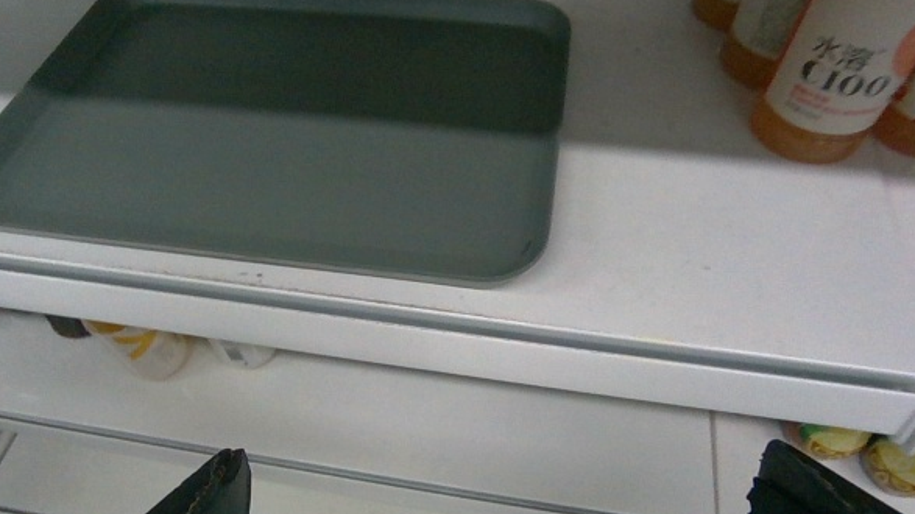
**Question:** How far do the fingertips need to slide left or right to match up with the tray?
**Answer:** 3.2 inches to the left.

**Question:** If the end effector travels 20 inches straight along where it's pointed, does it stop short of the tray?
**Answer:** No.

